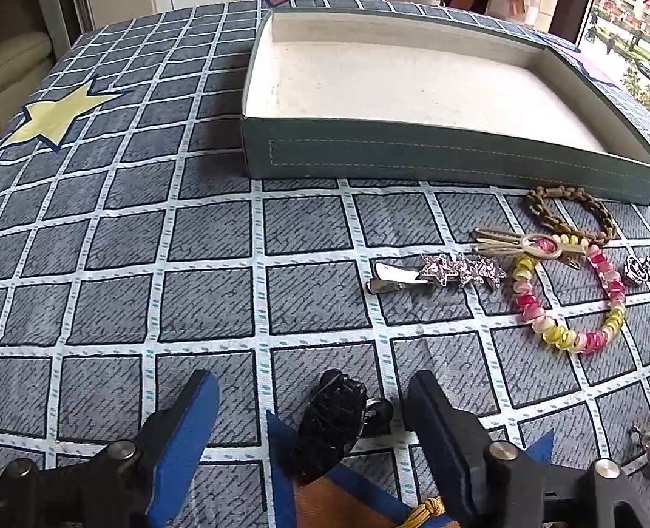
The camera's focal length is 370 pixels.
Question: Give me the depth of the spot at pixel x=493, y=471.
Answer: 6.8 cm.

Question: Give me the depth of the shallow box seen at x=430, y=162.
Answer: 17.9 cm.

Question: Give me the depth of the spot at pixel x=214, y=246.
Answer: 15.9 cm.

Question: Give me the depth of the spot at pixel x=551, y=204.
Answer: 19.0 cm.

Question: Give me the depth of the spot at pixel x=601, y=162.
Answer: 17.3 cm.

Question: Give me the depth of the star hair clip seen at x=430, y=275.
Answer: 14.5 cm.

